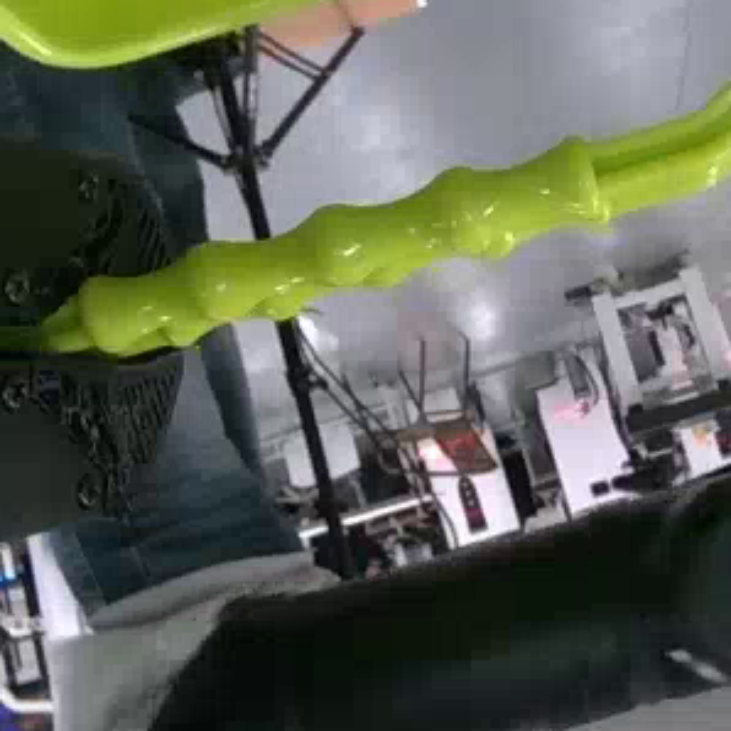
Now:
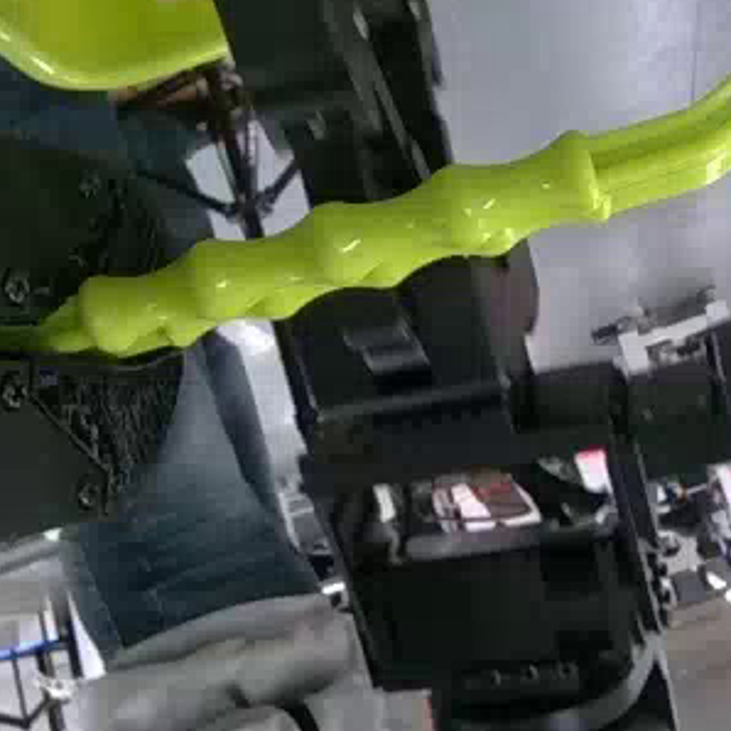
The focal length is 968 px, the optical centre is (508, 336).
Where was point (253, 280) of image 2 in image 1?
moved
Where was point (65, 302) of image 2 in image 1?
on the gripper
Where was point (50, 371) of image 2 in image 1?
on the gripper
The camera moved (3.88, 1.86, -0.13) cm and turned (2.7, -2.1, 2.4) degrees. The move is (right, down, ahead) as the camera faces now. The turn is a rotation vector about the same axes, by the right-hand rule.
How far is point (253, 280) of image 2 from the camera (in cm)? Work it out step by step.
Same point in image 1: it moved, so can't triangulate
Depth by eye ≈ 15.1 cm
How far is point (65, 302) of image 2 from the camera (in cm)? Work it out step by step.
Same point in image 1: it moves with the camera, so can't triangulate
Depth by eye ≈ 16.4 cm
